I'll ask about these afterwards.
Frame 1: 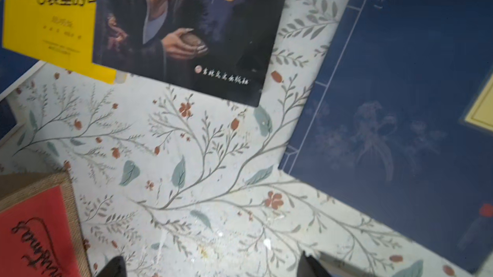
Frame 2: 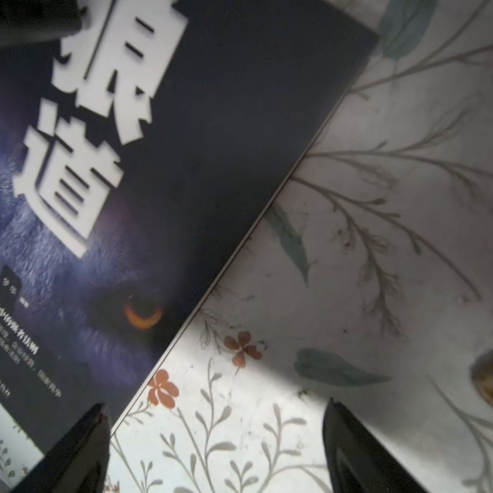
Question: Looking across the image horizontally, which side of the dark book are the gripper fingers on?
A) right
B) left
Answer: A

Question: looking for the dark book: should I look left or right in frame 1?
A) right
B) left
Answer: A

